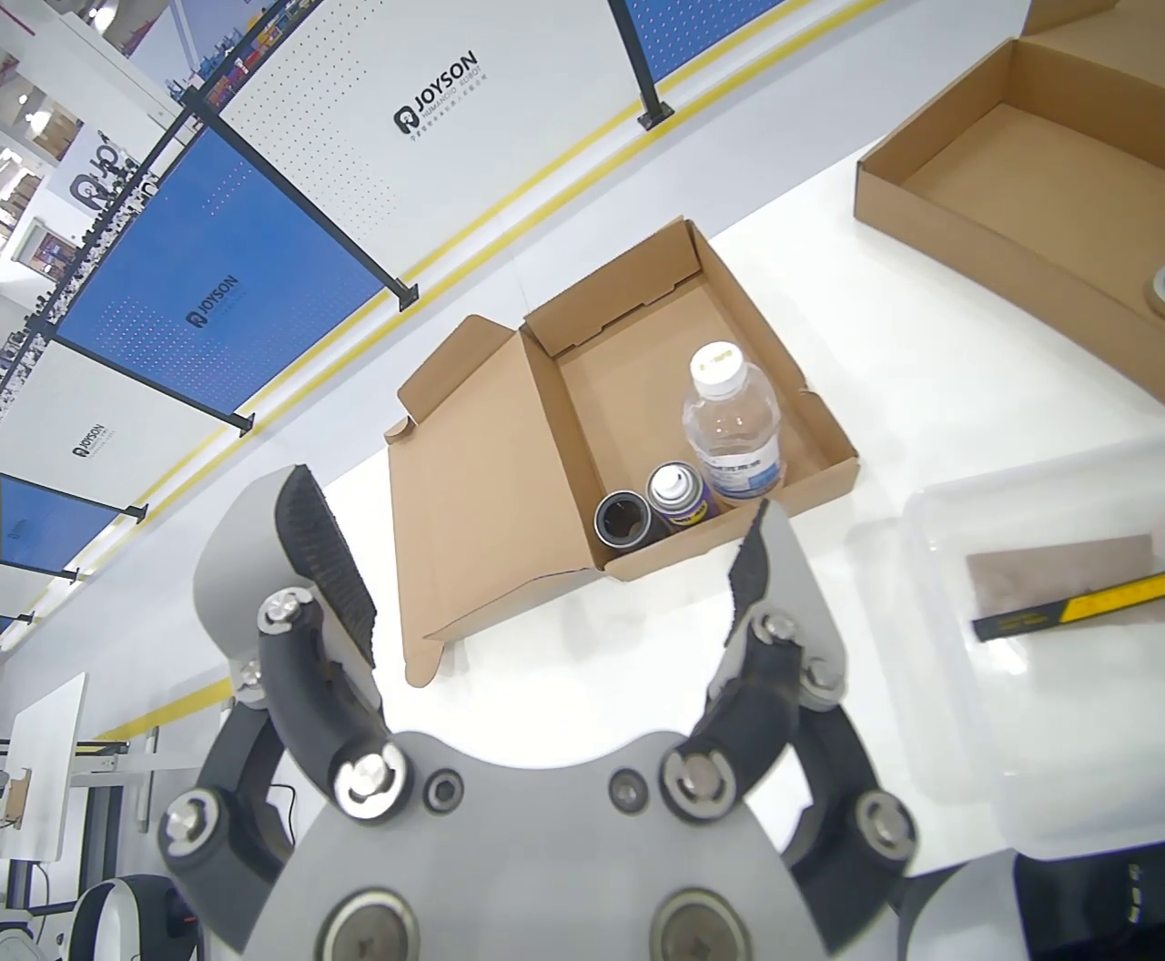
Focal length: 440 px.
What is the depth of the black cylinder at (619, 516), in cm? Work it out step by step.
Physical size ≈ 5.4 cm
Endpoints: (604, 499), (645, 545)
Size in pixels = sqrt((645 - 604)^2 + (545 - 499)^2) = 62 px
Distance = focal length * physical size / size in pixels = 440 * 5.4 / 62 = 38.3 cm
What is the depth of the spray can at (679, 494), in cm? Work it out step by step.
Physical size ≈ 4.2 cm
Endpoints: (654, 508), (704, 481)
Size in pixels = sqrt((704 - 654)^2 + (508 - 481)^2) = 57 px
Distance = focal length * physical size / size in pixels = 440 * 4.2 / 57 = 32.4 cm
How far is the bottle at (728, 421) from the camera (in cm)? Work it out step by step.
Physical size ≈ 5.9 cm
Endpoints: (686, 432), (778, 409)
Size in pixels = sqrt((778 - 686)^2 + (432 - 409)^2) = 95 px
Distance = focal length * physical size / size in pixels = 440 * 5.9 / 95 = 27.3 cm
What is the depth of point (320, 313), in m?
2.403
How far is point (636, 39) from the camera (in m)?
1.673
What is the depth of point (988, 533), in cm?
30.4
